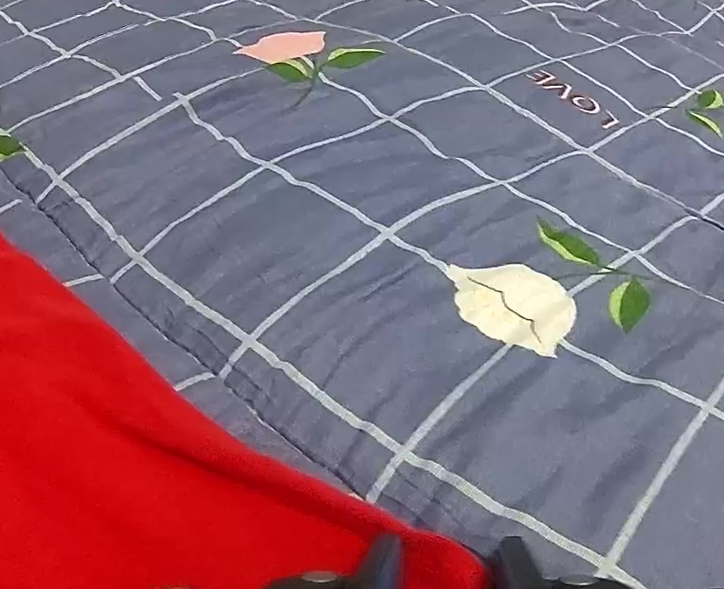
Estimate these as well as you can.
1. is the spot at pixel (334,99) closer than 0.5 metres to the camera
yes
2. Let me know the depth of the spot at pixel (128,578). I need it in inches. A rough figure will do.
6 inches
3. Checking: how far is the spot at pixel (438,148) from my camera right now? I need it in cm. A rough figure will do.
30 centimetres
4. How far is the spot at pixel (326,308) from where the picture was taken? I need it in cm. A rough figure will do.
23 centimetres
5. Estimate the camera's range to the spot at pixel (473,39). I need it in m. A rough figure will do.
0.39 metres
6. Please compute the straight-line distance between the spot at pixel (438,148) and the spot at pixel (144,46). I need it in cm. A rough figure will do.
20 centimetres
